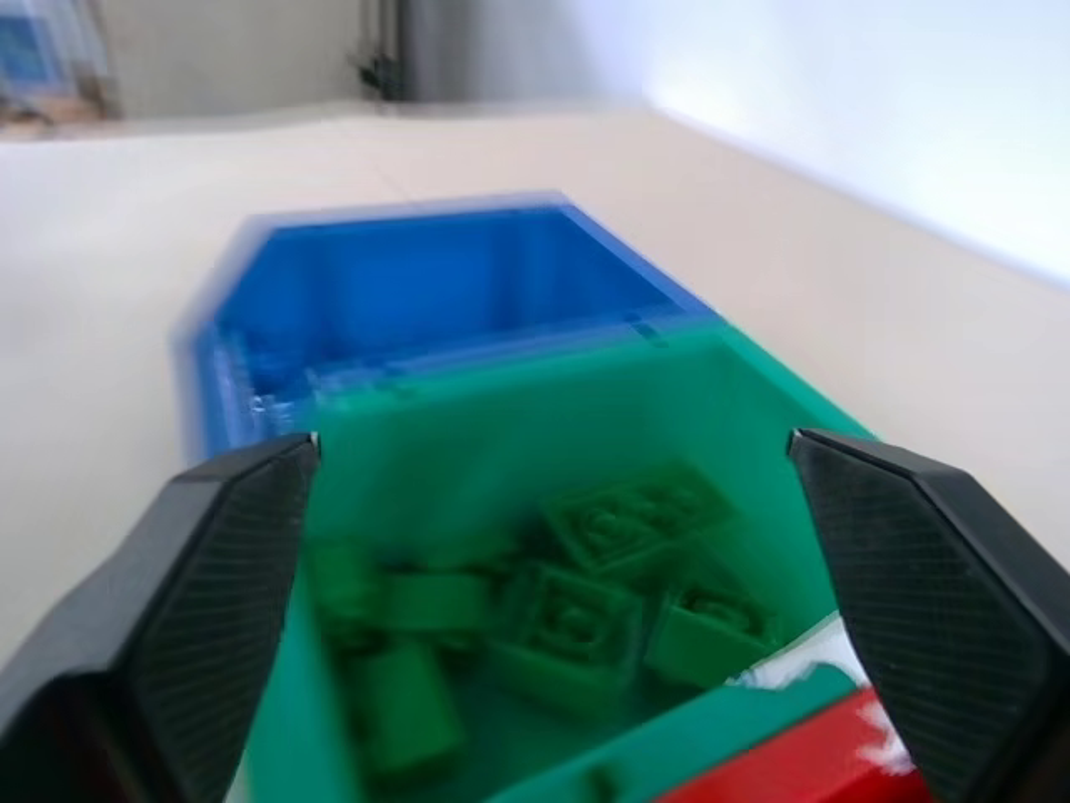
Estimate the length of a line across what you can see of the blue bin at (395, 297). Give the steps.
Physical span ≈ 17.6 cm
Opposite edges: (193, 351), (615, 239)
Apparent span = √((615 - 193)² + (351 - 239)²) = 437 px
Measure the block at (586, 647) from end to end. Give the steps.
Physical span ≈ 4.0 cm
Opposite edges: (505, 620), (634, 663)
Apparent span = √((634 - 505)² + (663 - 620)²) = 136 px
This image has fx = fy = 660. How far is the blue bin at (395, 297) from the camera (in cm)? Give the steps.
Distance from the camera = focal length · physical span / apparent span = 660 · 17.6 / 437 = 26.6 cm
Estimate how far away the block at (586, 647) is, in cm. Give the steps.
Distance from the camera = focal length · physical span / apparent span = 660 · 4.0 / 136 = 19.4 cm
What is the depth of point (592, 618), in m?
0.200
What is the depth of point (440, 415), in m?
0.191
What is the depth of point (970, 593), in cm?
6.4
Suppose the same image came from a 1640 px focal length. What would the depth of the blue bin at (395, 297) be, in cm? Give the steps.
Distance from the camera = focal length · physical span / apparent span = 1640 · 17.6 / 437 = 66.1 cm
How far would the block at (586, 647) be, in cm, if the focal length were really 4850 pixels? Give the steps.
Distance from the camera = focal length · physical span / apparent span = 4850 · 4.0 / 136 = 142.6 cm
